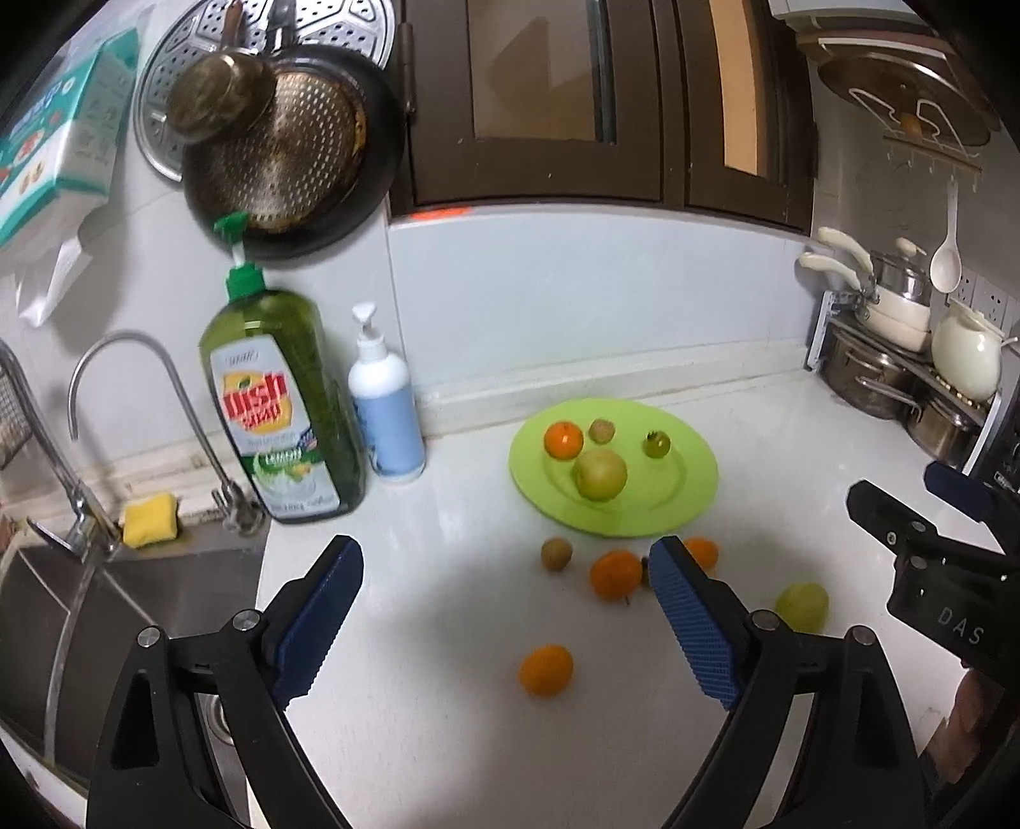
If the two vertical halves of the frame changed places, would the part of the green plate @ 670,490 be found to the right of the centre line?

no

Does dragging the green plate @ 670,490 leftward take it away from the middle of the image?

no

